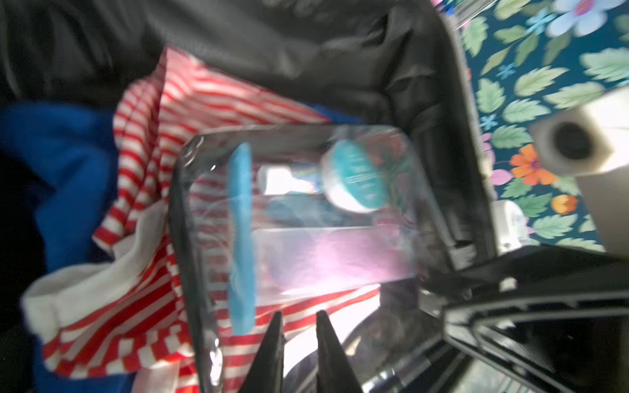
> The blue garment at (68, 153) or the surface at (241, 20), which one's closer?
blue garment at (68, 153)
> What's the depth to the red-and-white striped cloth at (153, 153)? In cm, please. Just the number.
16.7
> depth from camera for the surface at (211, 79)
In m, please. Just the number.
0.182
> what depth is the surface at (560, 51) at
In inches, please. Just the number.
16.9
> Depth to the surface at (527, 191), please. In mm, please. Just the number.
491
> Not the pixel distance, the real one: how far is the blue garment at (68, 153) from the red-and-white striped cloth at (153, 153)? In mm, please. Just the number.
48
